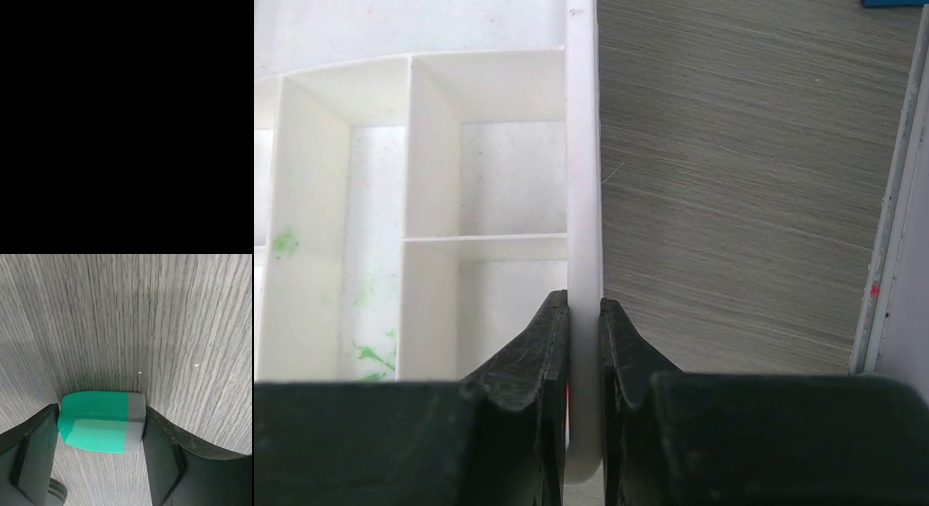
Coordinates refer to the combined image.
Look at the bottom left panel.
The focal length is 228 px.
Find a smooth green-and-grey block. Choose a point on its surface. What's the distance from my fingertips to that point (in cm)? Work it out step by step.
Where the fingertips would meet: at (98, 408), depth: about 14.9 cm
Smooth green-and-grey block: at (98, 422), depth: about 12.7 cm
Forward = object depth - fingertip depth = 12.7 - 14.9 = -2.2 cm
Right of the fingertips: about 0.1 cm
Down from the fingertips: about 0.5 cm
Straight-line distance = sqrt(forward^2 + right^2 + down^2) = sqrt((-2.2)^2 + 0.1^2 + 0.5^2) = 2.3 cm
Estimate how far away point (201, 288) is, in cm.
9.1
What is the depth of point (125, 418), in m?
0.126
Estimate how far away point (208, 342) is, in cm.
10.9
